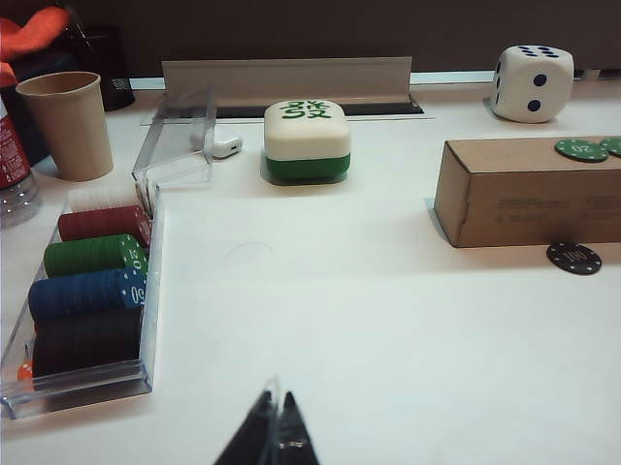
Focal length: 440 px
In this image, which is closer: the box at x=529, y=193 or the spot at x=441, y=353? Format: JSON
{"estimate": "spot at x=441, y=353"}

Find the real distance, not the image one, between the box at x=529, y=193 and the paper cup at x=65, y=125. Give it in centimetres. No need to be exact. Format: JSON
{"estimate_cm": 41}

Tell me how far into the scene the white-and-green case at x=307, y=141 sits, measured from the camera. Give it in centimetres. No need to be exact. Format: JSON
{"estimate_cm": 42}

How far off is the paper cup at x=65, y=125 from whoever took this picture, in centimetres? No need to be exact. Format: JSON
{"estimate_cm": 42}

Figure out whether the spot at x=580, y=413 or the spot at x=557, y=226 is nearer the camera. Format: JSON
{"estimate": "spot at x=580, y=413"}

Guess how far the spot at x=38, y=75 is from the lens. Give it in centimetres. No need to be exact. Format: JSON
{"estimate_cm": 46}

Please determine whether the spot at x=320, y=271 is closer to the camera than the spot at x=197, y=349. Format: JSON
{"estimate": false}

